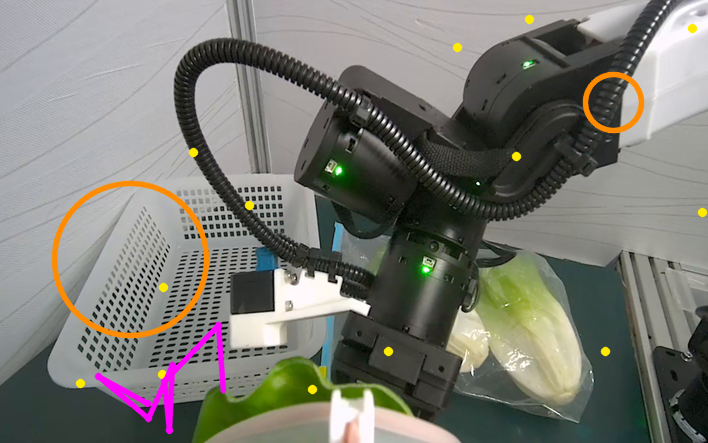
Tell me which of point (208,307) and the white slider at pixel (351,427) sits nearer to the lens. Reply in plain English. The white slider at pixel (351,427).
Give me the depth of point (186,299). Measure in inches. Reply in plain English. Depth: 22.7 in.
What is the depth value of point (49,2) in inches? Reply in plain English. Looks like 18.5 in.
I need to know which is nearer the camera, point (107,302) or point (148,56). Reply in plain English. The closer one is point (107,302).
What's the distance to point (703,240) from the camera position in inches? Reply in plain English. 24.6 in, roughly.
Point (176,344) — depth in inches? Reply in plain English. 20.1 in from the camera.
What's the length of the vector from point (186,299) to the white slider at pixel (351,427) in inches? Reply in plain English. About 21.8 in apart.
